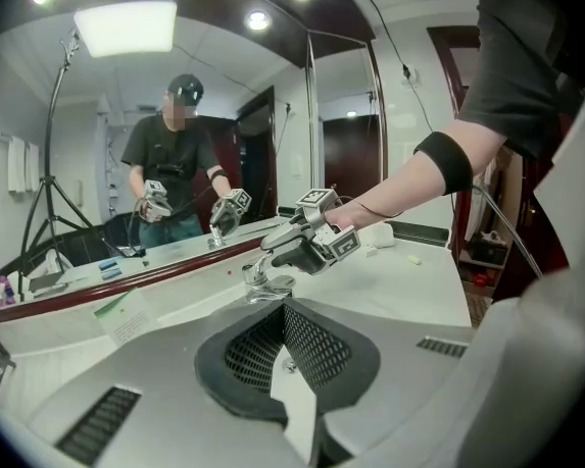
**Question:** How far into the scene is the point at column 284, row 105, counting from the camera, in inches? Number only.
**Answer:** 37.9

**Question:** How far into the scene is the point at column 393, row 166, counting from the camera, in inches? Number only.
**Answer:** 26.6

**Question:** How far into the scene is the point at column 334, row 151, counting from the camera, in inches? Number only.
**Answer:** 36.1

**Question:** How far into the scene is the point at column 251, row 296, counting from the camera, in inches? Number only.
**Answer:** 14.1

